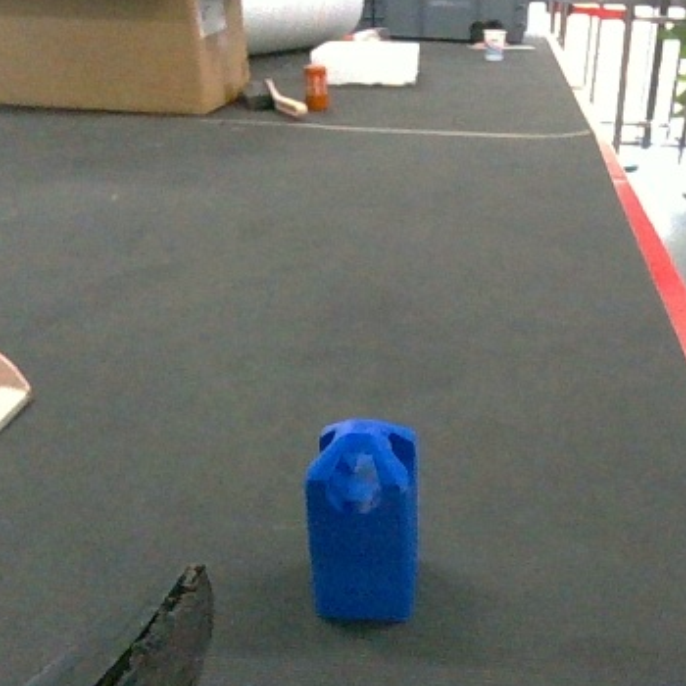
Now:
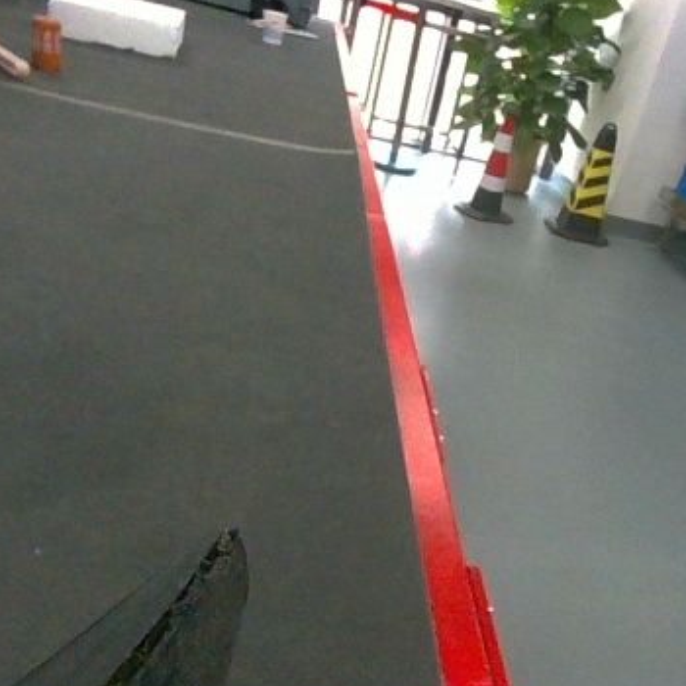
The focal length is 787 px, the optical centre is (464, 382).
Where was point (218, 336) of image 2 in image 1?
[499, 284]
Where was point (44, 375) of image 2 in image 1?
[368, 320]
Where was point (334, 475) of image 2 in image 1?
[622, 377]
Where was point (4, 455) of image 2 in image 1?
[354, 373]
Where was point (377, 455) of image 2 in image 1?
[659, 362]
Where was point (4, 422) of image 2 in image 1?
[348, 352]
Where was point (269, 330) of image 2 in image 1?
[542, 276]
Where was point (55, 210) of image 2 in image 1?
[349, 208]
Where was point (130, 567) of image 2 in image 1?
[466, 443]
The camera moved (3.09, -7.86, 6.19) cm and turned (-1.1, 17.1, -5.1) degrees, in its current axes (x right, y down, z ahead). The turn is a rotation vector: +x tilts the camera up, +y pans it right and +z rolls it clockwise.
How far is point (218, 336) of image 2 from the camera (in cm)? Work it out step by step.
In image 1: (499, 284)
Lens distortion: small
With the camera's turn undone = (499, 284) rotated by (1.1, -17.1, 5.1) degrees = (270, 258)
Disparity in y = 258 - 336 = -78 px
Pixels from centre = 258 - 382 = -124 px
Depth = (focal length * move down - pixels from centre * move ahead) / disparity = (787 * (-7.86) - (-124) * 6.19) / (-78) = (-6185.82 - (-767.56)) / (-78) = -5418.26 / (-78) = 69.5 cm
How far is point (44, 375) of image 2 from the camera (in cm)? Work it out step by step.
In image 1: (368, 320)
Lens distortion: small
With the camera's turn undone = (368, 320) rotated by (1.1, -17.1, 5.1) degrees = (120, 279)
Disparity in y = 279 - 375 = -96 px
Pixels from centre = 279 - 382 = -103 px
Depth = (focal length * move down - pixels from centre * move ahead) / disparity = (787 * (-7.86) - (-103) * 6.19) / (-96) = (-6185.82 - (-637.57)) / (-96) = -5548.25 / (-96) = 57.8 cm
